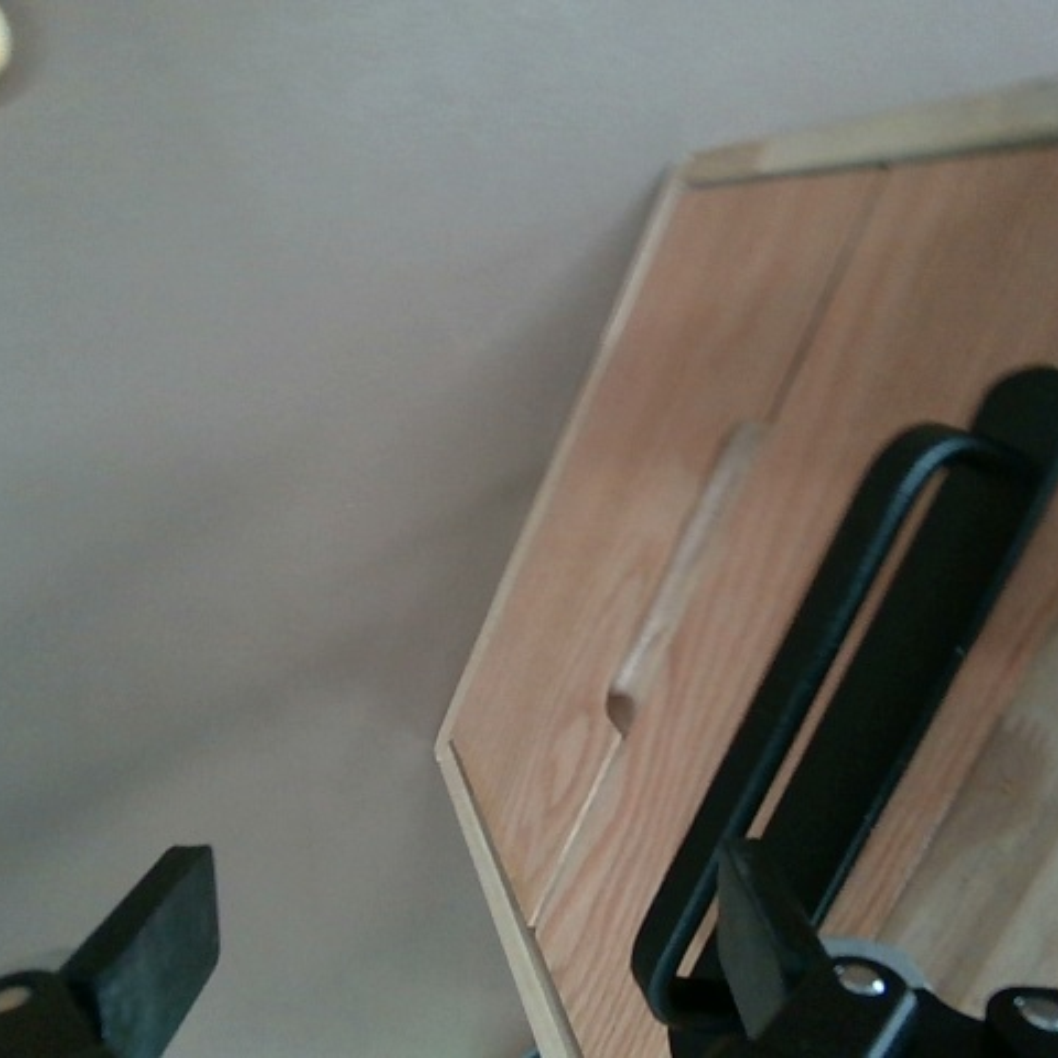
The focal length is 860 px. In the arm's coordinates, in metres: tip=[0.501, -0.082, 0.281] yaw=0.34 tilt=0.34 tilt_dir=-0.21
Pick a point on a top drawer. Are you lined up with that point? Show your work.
Top drawer: at (979, 287)
Going straight down, the gripper lands at: (330, 471)
Gap right in the image ≈ 0.153 m
Gap up in the image ≈ 0.090 m
Image right, in the arm's axes = (cos(yaw), sin(yaw)) = (cos(0.34), sin(0.34)) = (0.943, 0.333)
Image up, in the arm's axes = (-sin(yaw), cos(yaw)) = (-0.333, 0.943)
Move = gap right · image right + gap up · image up = 0.153 · (0.943, 0.333) + 0.090 · (-0.333, 0.943) = (0.114, 0.136) m
Target = tip + move = (0.501, -0.082) + (0.114, 0.136) = (0.615, 0.054) m
Length of the move = √(0.114² + 0.136²) = 0.177 m
Lined up (within 0.02 m)? 0.177 ≥ 0.02, so no
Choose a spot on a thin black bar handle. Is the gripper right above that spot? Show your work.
Thin black bar handle: at (851, 660)
Going straight down, the gripper lands at: (330, 471)
Gap right in the image ≈ 0.101 m
Gap up in the image ≈ 0.008 m (as if seen from straight overhead; perspective puts the point's pixel below the landing spot)
Image right, in the arm's axes = (cos(yaw), sin(yaw)) = (cos(0.34), sin(0.34)) = (0.943, 0.333)
Image up, in the arm's axes = (-sin(yaw), cos(yaw)) = (-0.333, 0.943)
Move = gap right · image right + gap up · image up = 0.101 · (0.943, 0.333) + 0.008 · (-0.333, 0.943) = (0.093, 0.041) m
Target = tip + move = (0.501, -0.082) + (0.093, 0.041) = (0.594, -0.041) m
Length of the move = √(0.093² + 0.041²) = 0.102 m
Lined up (within 0.02 m)? 0.102 ≥ 0.02, so no
